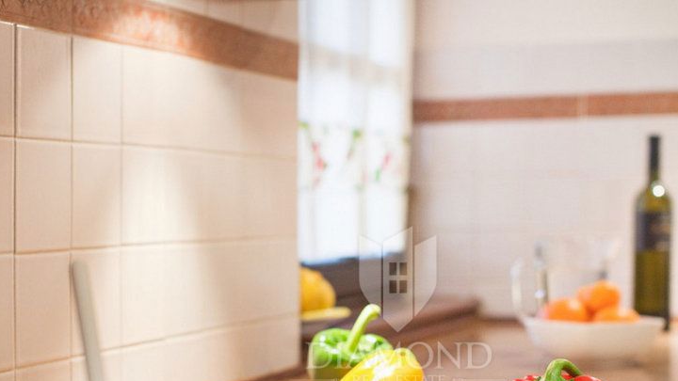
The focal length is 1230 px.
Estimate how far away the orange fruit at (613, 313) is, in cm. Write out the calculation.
Edges: (594, 316), (639, 315)
True size ≈ 8.9 cm
Size in pixels = √((639 - 594)² + (316 - 315)²) = 45 px
Distance from the camera = focal length × true size / size in pixels = 1230 × 8.9 / 45 = 243.3 cm
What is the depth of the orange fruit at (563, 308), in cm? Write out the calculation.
Edges: (541, 314), (590, 314)
True size ≈ 9.6 cm
Size in pixels = 590 - 541 = 49 px
Distance from the camera = focal length × true size / size in pixels = 1230 × 9.6 / 49 = 241.0 cm
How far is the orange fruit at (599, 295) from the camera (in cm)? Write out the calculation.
Edges: (579, 301), (619, 290)
True size ≈ 8.4 cm
Size in pixels = √((619 - 579)² + (301 - 290)²) = 41 px
Distance from the camera = focal length × true size / size in pixels = 1230 × 8.4 / 41 = 252.0 cm
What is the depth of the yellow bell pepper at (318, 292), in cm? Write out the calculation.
Edges: (306, 267), (306, 313)
True size ≈ 9.1 cm
Size in pixels = 313 - 267 = 46 px
Distance from the camera = focal length × true size / size in pixels = 1230 × 9.1 / 46 = 243.3 cm
